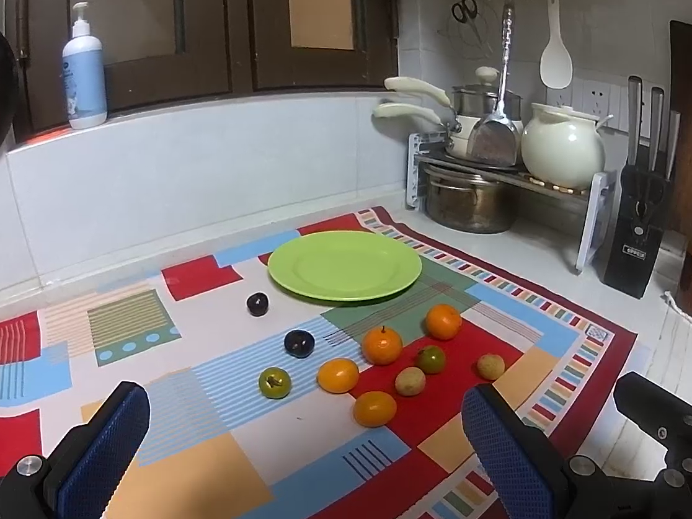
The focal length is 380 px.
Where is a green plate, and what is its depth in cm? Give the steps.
Pixel: (328, 266)
Endpoints: (268, 266), (421, 266)
Apparent span = 421 − 268 = 153 px
Physical span ≈ 21.8 cm
Distance from the camera = focal length × physical span ÷ apparent span = 380 × 21.8 ÷ 153 = 54.1 cm
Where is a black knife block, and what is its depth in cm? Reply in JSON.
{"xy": [632, 224], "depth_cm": 42.3}
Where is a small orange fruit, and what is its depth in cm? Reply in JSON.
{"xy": [373, 408], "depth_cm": 29.5}
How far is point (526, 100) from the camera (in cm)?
65.8
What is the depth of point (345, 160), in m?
0.690
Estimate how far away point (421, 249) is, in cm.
61.9
